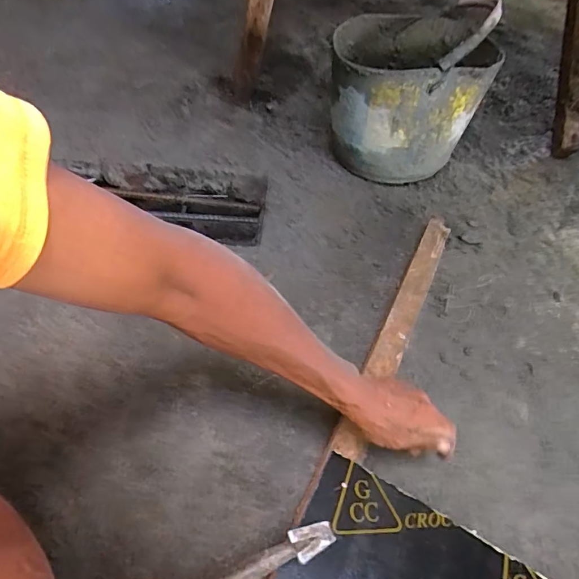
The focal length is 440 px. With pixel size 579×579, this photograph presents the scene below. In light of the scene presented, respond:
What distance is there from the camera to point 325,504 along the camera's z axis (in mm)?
487

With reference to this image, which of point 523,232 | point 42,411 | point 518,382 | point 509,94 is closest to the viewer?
point 42,411

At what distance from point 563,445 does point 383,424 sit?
0.32 m

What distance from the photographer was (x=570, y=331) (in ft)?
2.41

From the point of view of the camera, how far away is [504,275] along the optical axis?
0.80m

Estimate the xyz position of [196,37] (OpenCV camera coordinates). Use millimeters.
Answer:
(-256, -694, 1202)

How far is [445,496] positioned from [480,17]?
852mm

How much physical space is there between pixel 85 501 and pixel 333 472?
0.29 metres

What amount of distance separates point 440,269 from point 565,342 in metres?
0.23

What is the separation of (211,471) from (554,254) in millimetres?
735

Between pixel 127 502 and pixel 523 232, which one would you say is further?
pixel 523 232

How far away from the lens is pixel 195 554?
1.614 feet

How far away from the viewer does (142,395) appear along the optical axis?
1.970 feet

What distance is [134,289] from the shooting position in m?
0.29

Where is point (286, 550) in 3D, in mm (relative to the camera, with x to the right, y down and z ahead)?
(-3, 244, 407)

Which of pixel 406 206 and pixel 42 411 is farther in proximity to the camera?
pixel 406 206

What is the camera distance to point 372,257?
0.79 m

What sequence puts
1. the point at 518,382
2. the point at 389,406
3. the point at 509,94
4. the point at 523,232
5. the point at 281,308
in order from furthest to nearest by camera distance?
1. the point at 509,94
2. the point at 523,232
3. the point at 518,382
4. the point at 389,406
5. the point at 281,308

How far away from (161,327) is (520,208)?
75.6 cm

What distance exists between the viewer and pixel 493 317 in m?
0.74

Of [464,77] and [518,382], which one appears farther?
[464,77]

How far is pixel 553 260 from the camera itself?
83.3cm

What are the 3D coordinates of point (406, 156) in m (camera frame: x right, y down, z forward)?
(0.244, -0.278, 0.920)
